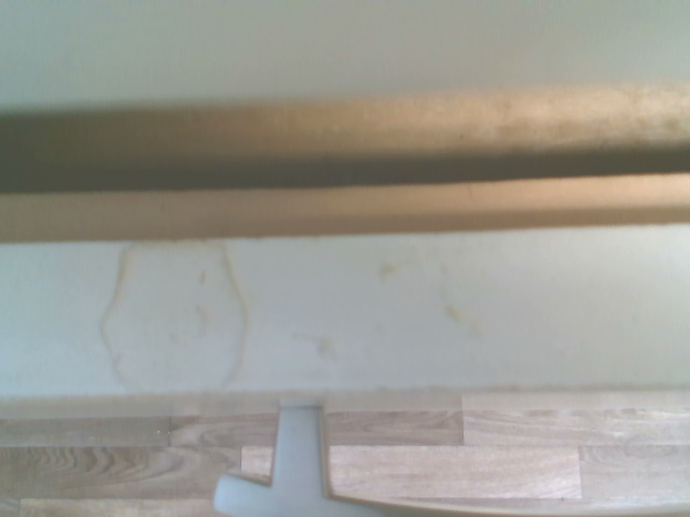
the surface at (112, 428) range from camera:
903mm
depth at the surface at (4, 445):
905mm
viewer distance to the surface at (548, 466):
869mm
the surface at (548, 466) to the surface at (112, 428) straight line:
589mm
